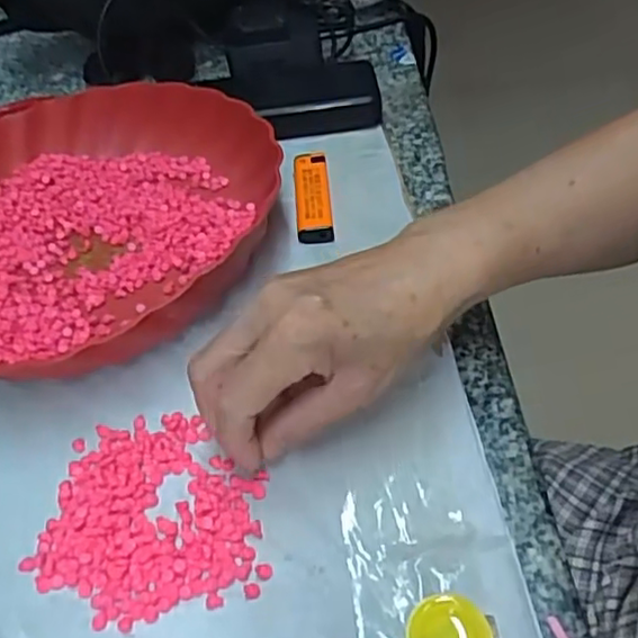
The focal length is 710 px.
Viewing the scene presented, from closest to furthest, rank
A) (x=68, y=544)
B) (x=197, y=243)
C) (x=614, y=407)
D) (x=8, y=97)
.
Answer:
(x=68, y=544)
(x=197, y=243)
(x=8, y=97)
(x=614, y=407)

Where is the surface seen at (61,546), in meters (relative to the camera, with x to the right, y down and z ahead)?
(-0.120, 0.106, 0.342)

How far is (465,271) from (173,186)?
0.834 ft

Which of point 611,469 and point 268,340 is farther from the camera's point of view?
point 611,469

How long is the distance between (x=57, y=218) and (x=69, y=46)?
300mm

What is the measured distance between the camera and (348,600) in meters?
0.314

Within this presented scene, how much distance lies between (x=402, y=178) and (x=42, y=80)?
372mm

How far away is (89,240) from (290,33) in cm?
23.5

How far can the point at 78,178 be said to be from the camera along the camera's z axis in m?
0.513

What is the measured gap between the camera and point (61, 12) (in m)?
0.578

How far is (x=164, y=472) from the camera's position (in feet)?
1.185

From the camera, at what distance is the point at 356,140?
0.529 metres

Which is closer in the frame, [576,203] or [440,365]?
[576,203]

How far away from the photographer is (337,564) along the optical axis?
1.062ft

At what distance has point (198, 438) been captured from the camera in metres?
0.373

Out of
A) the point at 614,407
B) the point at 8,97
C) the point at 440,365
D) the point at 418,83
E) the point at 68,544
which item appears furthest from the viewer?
the point at 614,407

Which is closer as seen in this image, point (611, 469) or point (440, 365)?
point (440, 365)

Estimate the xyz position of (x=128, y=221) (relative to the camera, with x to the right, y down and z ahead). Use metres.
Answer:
(-0.127, -0.066, 0.475)

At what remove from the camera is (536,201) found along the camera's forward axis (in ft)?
1.147

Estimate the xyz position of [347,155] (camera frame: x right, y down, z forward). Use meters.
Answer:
(0.021, -0.120, 0.516)

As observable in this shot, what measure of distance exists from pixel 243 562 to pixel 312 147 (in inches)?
12.27

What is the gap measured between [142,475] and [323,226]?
7.33 inches

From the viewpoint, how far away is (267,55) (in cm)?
56.1
